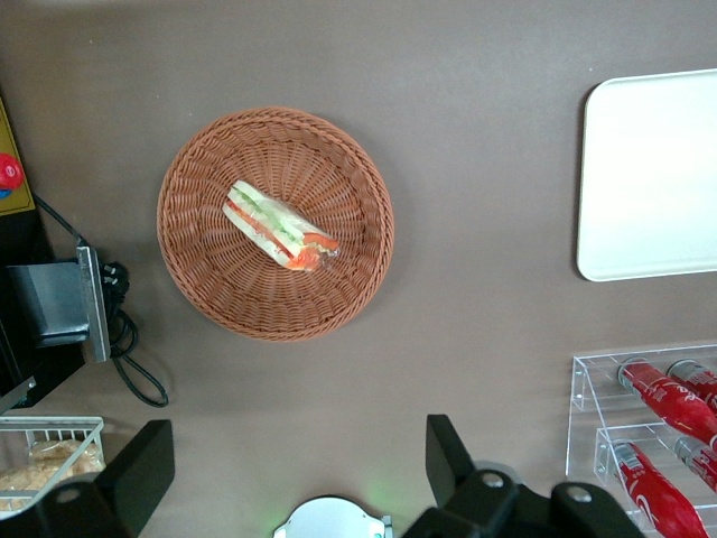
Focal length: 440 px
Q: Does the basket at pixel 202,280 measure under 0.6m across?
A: yes
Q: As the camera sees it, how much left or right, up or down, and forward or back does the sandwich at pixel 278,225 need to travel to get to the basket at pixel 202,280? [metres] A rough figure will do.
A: left 0.12 / down 0.06 / forward 0.10
